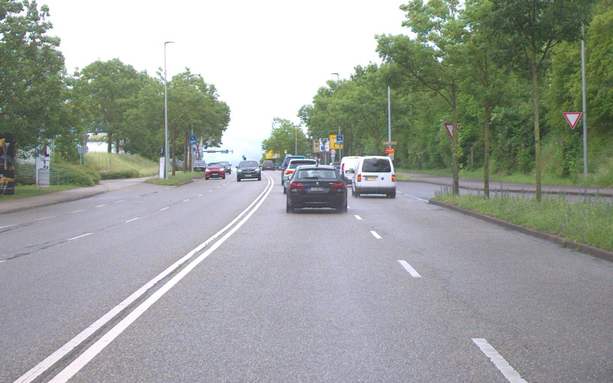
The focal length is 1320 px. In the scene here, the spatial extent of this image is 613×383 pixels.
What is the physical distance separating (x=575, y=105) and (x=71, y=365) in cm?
5481

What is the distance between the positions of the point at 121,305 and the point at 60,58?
47.9 metres

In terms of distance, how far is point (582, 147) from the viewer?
6136 cm

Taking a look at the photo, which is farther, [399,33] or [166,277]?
[399,33]

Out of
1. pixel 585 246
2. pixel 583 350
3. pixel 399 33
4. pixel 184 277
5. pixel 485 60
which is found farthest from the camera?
pixel 399 33

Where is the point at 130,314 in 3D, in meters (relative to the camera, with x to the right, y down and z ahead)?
(-1.75, 1.21, 13.09)

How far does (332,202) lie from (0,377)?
29430mm

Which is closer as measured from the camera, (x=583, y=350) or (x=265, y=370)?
(x=265, y=370)

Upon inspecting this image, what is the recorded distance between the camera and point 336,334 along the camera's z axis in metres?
11.5

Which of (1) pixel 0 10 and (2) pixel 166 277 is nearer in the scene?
(2) pixel 166 277

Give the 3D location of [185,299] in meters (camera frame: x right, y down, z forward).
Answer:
(-1.30, 1.16, 14.26)

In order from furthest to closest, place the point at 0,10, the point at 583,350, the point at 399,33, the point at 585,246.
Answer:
the point at 0,10 > the point at 399,33 > the point at 585,246 > the point at 583,350

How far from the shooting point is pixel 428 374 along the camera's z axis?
9416mm

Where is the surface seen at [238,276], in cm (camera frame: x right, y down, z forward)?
(-88, 109, 1703)

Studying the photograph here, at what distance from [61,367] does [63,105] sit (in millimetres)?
51410

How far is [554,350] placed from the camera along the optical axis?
10.6 metres

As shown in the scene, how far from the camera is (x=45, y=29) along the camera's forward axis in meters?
60.6

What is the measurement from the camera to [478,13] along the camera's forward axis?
40208 mm

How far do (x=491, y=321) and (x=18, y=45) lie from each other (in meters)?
47.7

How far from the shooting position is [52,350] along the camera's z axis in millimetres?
10630

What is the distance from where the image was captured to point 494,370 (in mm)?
9581

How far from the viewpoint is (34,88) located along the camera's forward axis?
5819 cm

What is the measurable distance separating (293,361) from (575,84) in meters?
55.8
